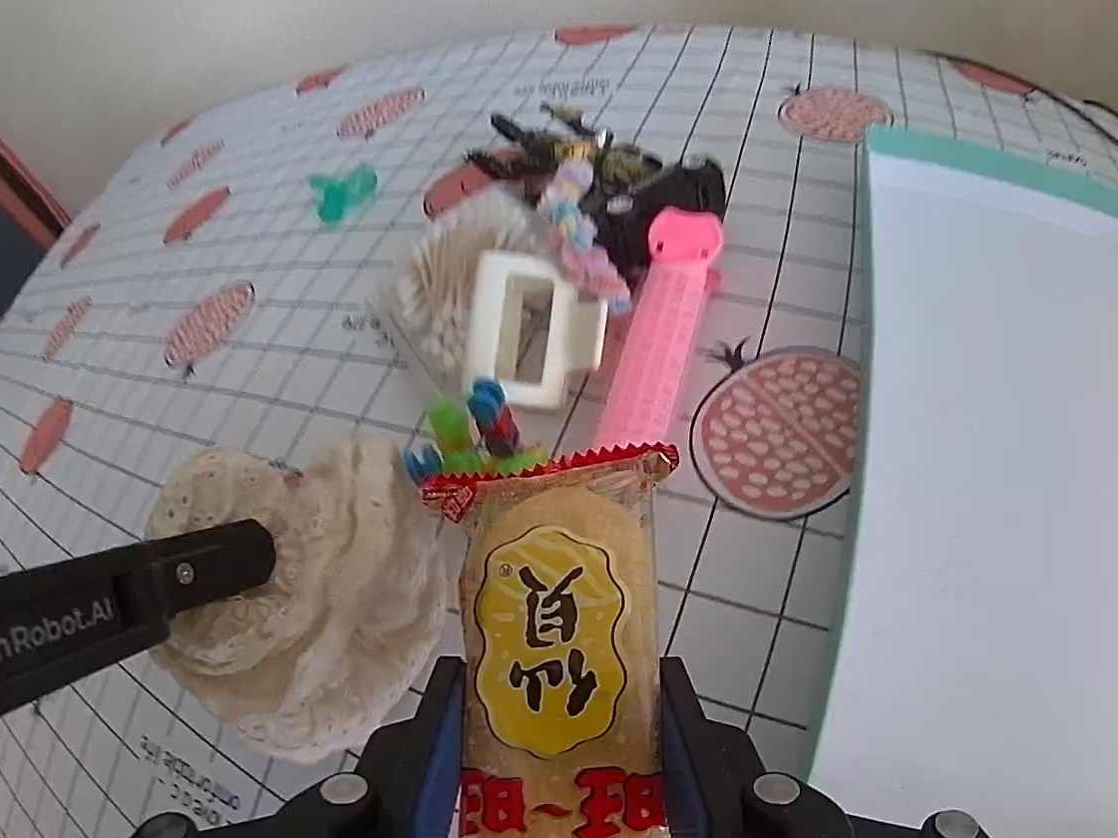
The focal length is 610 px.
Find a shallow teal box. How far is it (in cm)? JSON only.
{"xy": [1070, 509], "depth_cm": 14.9}
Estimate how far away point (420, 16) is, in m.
0.459
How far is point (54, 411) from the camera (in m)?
0.353
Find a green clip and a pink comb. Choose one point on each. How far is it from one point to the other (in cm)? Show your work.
Green clip: at (342, 195), depth ≈ 32.1 cm
Pink comb: at (661, 339), depth ≈ 19.0 cm
Offset across the image ≈ 21.1 cm
Depth offset = 32.1 − 19.0 = 13.1 cm
Distance = √(offset across the image² + depth offset²) = √(21.1² + 13.1²) = 24.8 cm
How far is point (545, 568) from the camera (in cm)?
11.4
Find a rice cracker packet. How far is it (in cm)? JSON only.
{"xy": [561, 638], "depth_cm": 10.8}
